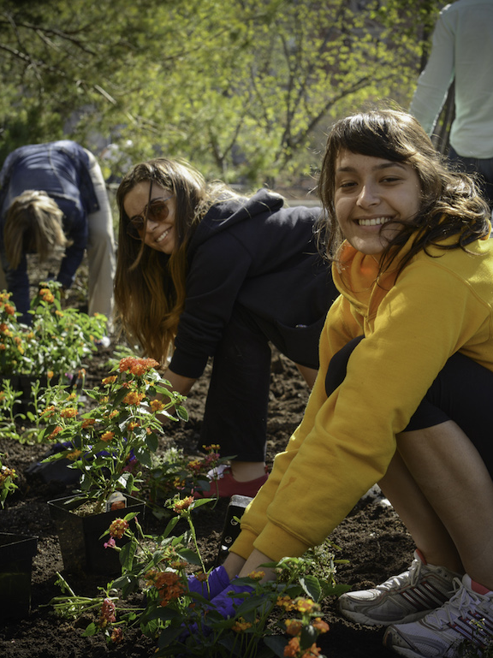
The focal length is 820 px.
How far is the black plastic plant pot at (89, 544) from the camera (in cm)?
208.8
